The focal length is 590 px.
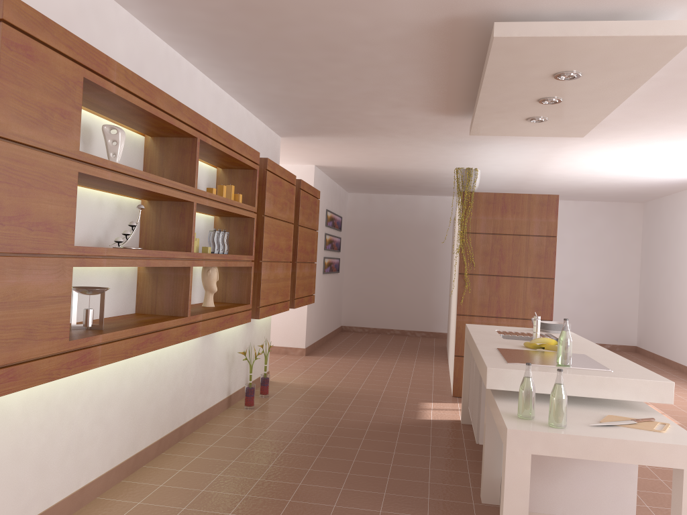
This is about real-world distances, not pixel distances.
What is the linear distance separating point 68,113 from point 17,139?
28cm

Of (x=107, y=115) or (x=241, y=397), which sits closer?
(x=107, y=115)

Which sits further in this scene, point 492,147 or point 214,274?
point 492,147

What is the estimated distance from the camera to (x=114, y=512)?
9.36 ft

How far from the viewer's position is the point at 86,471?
2926 millimetres

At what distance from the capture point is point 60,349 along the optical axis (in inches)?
81.6

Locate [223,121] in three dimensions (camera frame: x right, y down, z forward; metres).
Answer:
(-0.91, -1.02, 4.49)

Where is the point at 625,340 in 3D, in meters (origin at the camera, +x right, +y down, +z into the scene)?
(4.73, 1.40, 9.97)

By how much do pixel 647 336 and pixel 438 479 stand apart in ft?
24.1

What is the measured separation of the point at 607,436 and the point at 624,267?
8.58 meters

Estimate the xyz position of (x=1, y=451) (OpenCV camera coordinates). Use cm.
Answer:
(-134, 76, 233)

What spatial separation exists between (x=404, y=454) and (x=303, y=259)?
92.4 inches

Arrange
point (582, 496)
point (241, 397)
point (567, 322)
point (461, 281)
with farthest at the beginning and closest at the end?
point (461, 281), point (241, 397), point (567, 322), point (582, 496)

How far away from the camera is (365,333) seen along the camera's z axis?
10554 millimetres

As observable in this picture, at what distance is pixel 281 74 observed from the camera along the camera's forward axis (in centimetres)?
401

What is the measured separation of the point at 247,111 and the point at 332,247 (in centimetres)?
450

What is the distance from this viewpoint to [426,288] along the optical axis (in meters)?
10.5

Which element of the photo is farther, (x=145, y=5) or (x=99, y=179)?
(x=145, y=5)

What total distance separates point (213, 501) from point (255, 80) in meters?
2.74

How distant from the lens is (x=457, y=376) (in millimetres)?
5771

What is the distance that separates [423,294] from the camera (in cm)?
1051

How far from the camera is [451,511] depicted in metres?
3.07

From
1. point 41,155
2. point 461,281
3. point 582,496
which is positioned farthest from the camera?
point 461,281
